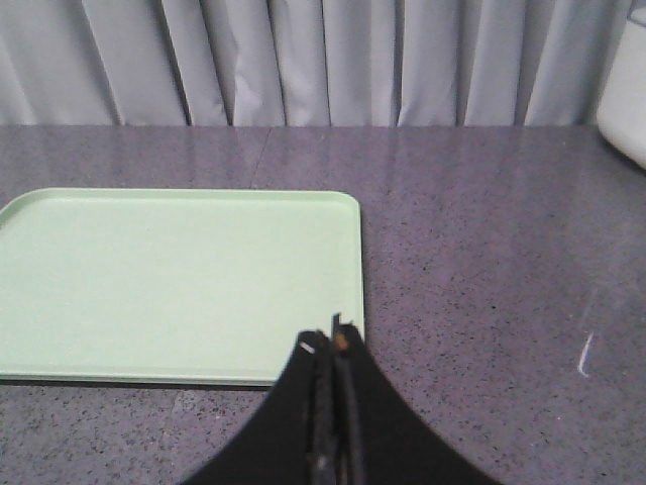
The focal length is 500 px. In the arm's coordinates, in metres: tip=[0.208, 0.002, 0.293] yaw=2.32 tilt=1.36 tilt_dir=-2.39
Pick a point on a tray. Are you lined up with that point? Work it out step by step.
Tray: at (173, 284)
Where the gripper would land if lowered vertically: below the image
Offset right in the image ≈ -0.137 m
Offset up in the image ≈ 0.254 m
Image right, in the arm's axes = (cos(yaw), sin(yaw)) = (cos(2.32), sin(2.32)) = (-0.681, 0.732)
Image up, in the arm's axes = (-sin(yaw), cos(yaw)) = (-0.732, -0.681)
Move = offset right · image right + offset up · image up = -0.137 · (-0.681, 0.732) + 0.254 · (-0.732, -0.681) = (-0.093, -0.273) m
Goal = tip + move = (0.208, 0.002) + (-0.093, -0.273) = (0.115, -0.271) m
Length of the move = √((-0.093)² + (-0.273)²) = 0.288 m
Lined up (within 0.02 m)? 0.288 ≥ 0.02, so no
